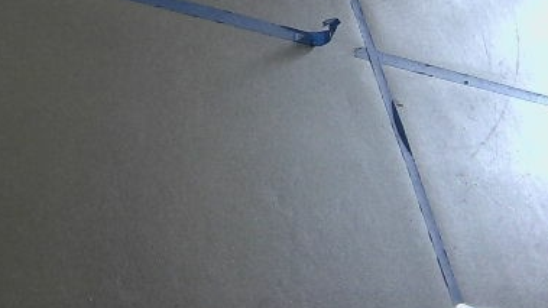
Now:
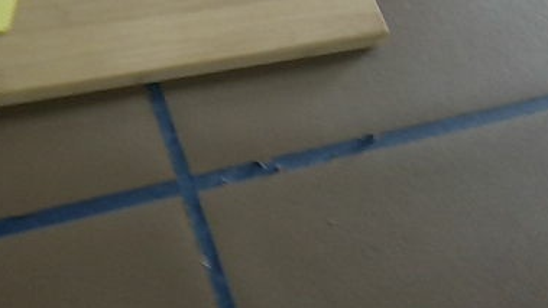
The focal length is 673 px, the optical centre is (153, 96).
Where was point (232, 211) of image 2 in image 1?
out of view
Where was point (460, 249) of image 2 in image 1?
[85, 115]
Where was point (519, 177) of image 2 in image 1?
[188, 76]
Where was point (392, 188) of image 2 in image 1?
[22, 19]
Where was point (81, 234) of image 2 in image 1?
out of view
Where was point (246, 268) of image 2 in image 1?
out of view
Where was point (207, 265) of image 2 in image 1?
out of view
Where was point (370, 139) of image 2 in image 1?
out of view
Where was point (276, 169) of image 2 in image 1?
out of view
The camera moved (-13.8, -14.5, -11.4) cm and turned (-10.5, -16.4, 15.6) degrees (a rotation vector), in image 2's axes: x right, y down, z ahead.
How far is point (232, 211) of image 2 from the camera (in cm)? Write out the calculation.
Same point in image 1: out of view, so can't triangulate
Depth ≈ 39.8 cm
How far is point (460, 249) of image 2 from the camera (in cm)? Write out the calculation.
Same point in image 1: (85, 115)
Lens distortion: small
With the camera's turn undone = (85, 115) rotated by (10.5, 16.4, -15.6) degrees = (268, -18)
Parallax in y = -18 - 249 = -267 px
Pixels from centre = -18 - 96 = -114 px
Depth = (focal length * move down - pixels from centre * move ahead) / parallax = (673 * (-14.5) - (-114) * (-11.4)) / (-267) = (-9758.5 - 1299.6) / (-267) = -11058.1 / (-267) = 41.4 cm
